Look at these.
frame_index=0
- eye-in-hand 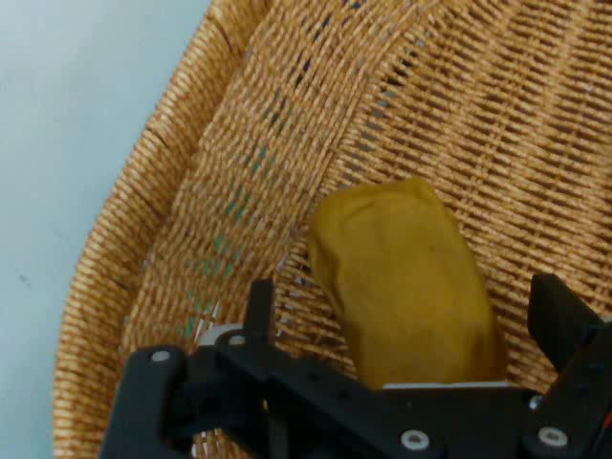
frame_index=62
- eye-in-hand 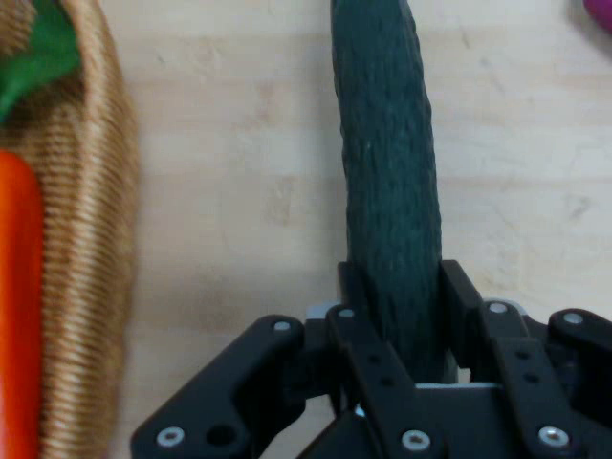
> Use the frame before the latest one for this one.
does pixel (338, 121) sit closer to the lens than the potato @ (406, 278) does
no
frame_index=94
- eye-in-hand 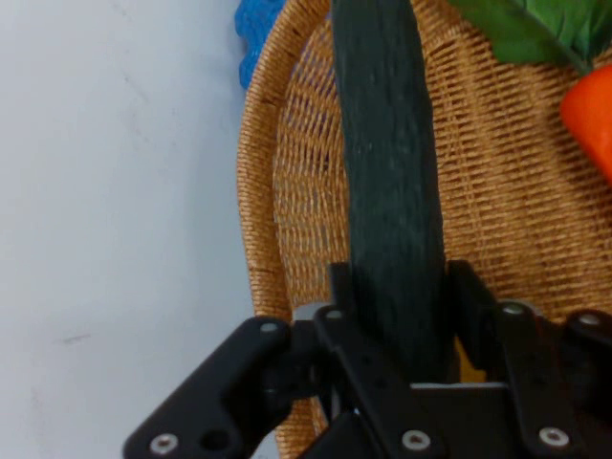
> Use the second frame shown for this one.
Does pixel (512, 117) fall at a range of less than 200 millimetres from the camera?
no
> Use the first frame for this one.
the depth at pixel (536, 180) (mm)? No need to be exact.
239 millimetres
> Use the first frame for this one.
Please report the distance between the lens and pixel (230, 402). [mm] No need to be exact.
135 millimetres
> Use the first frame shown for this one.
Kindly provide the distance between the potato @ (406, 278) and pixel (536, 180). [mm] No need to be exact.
87 millimetres
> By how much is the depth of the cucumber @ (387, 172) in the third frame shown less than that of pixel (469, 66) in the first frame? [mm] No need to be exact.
87 millimetres
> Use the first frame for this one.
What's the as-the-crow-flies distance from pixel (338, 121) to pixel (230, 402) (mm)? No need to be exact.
153 millimetres
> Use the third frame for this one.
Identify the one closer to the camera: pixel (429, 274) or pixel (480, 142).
pixel (429, 274)
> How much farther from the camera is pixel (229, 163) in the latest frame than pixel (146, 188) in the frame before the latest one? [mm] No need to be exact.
167 millimetres
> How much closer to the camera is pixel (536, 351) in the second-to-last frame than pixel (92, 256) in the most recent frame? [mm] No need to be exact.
317 millimetres
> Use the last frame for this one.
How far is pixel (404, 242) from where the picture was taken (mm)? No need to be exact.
169 millimetres
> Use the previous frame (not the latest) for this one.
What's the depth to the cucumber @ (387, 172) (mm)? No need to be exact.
191 millimetres
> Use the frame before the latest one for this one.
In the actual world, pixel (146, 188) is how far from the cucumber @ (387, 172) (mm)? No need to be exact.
130 millimetres
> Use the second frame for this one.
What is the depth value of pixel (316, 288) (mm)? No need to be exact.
247 millimetres
